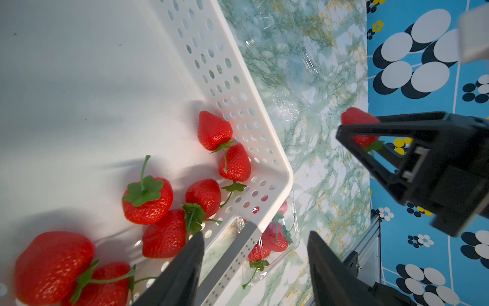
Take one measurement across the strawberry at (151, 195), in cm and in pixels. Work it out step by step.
Real span ≈ 3.8 cm
Edges: (131, 183), (169, 207)
Span in the image = √((169 − 131)² + (207 − 183)²) = 45 px
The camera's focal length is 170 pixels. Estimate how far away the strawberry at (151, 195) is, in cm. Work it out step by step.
Depth = focal length × real span ÷ span in the image = 170 × 3.8 ÷ 45 = 14.4 cm
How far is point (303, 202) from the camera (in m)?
0.34
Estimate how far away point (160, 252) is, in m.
0.16
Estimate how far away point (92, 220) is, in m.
0.15
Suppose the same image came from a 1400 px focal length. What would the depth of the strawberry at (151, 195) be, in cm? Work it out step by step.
Depth = focal length × real span ÷ span in the image = 1400 × 3.8 ÷ 45 = 118.2 cm
